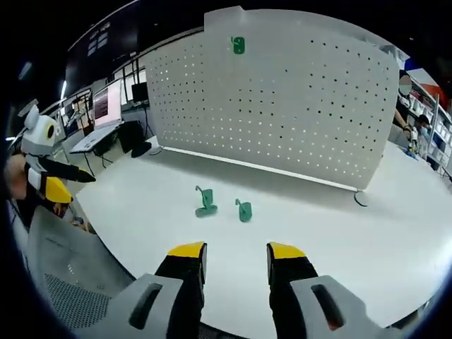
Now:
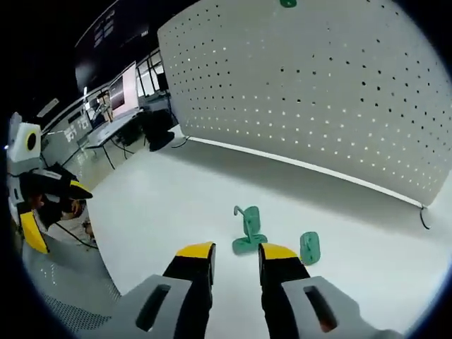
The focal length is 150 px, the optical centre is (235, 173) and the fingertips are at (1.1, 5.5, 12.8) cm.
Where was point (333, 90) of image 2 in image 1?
[286, 114]
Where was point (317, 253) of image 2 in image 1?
[249, 213]
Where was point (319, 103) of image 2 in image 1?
[275, 123]
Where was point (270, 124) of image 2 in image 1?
[235, 138]
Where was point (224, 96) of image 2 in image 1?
[197, 115]
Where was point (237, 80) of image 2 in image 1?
[208, 104]
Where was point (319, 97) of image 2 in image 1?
[275, 120]
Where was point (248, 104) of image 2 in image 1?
[214, 123]
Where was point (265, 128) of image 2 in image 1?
[231, 141]
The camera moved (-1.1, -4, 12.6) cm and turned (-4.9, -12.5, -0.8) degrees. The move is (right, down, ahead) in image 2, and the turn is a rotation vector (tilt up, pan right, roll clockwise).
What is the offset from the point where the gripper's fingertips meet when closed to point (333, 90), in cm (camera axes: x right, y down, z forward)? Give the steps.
In image 1: (286, 114)
Lens distortion: too large to triangulate
Estimated depth ≈ 15.8 cm
Right of the camera ≈ 14.4 cm
Down from the camera ≈ -12.3 cm
From the fingertips = (right, down, depth) − fingertips = (14.4, -12.3, 15.8) − (1.1, 5.5, 12.8) = (13.3, -17.8, 3.0) cm
Is that point where the fingertips would close? no
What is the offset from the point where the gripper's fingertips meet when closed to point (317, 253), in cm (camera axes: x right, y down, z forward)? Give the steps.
In image 1: (249, 213)
Lens distortion: too large to triangulate
Estimated depth ≈ 14.0 cm
Right of the camera ≈ 9.8 cm
Down from the camera ≈ 9.4 cm
From the fingertips = (right, down, depth) − fingertips = (9.8, 9.4, 14.0) − (1.1, 5.5, 12.8) = (8.7, 3.9, 1.2) cm
Is that point where the fingertips would close? no
